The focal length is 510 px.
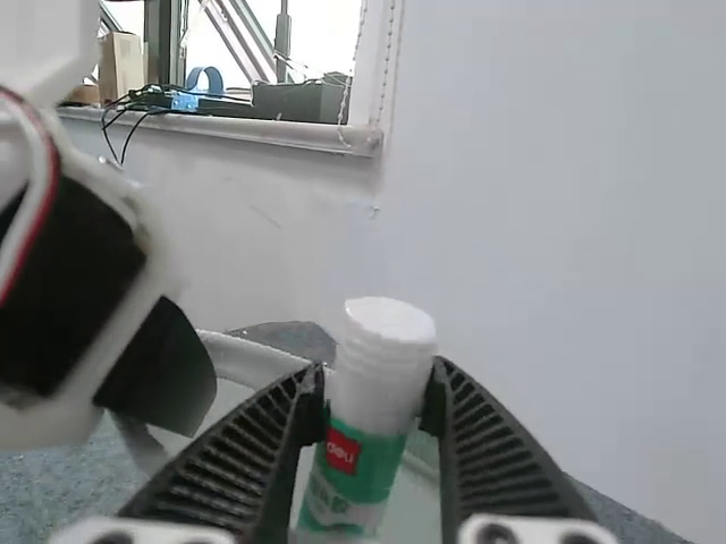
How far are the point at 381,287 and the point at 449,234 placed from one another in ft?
0.37

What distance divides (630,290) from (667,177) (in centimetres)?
8.7

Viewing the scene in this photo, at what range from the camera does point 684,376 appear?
36.9cm

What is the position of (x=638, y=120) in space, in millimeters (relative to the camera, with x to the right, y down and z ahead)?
(199, -115, 388)

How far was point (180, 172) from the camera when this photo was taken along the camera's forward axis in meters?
0.97

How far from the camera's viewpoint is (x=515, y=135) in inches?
18.22

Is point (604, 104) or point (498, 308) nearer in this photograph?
point (604, 104)

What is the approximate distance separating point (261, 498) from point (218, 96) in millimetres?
945

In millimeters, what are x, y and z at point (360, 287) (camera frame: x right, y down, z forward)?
(-17, 18, 615)

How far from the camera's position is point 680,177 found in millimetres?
368

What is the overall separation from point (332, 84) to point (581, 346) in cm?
46.4

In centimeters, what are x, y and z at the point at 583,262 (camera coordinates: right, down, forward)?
(17.1, -0.8, 41.9)

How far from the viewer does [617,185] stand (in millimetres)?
399

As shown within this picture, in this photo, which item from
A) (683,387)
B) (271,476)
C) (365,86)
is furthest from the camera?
(365,86)

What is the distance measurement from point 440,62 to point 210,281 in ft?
1.83

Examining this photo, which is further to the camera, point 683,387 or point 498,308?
point 498,308

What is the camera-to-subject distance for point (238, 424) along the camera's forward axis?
0.10 metres

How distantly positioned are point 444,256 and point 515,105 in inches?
6.19

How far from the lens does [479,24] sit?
1.606 feet

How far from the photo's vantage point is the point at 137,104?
1.08 m

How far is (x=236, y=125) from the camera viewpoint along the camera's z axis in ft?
2.48

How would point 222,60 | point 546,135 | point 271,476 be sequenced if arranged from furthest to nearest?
point 222,60, point 546,135, point 271,476
